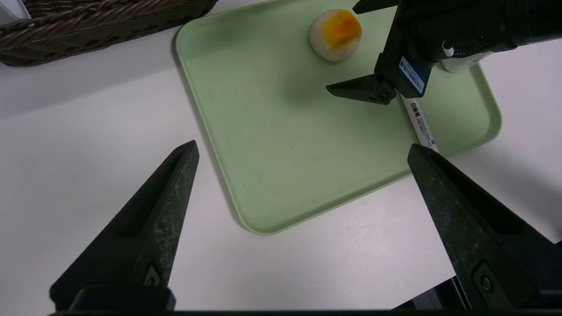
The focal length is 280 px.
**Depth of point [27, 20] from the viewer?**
Looks like 225 mm.

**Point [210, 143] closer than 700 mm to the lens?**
Yes

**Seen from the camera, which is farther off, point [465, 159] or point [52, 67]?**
Farther: point [465, 159]

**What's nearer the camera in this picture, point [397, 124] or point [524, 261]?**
Point [524, 261] is closer to the camera.

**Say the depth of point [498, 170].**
It's 385 mm away.

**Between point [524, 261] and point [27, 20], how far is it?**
It comes to 334 mm.

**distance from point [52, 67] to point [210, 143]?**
My estimate is 195 mm.

